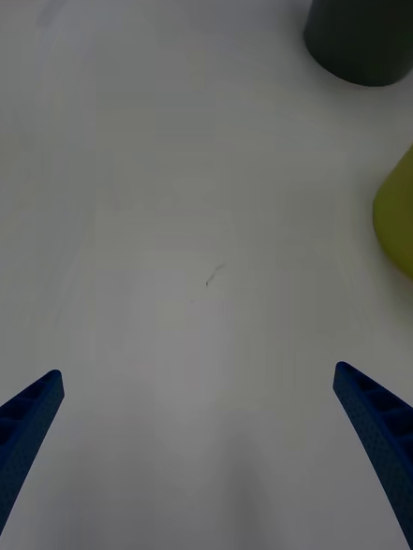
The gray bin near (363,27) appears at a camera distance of 43 centimetres.
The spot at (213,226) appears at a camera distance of 38 centimetres.
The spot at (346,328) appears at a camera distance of 36 centimetres.
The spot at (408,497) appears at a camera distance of 11 centimetres.
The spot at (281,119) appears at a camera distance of 45 centimetres.
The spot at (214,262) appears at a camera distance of 36 centimetres.
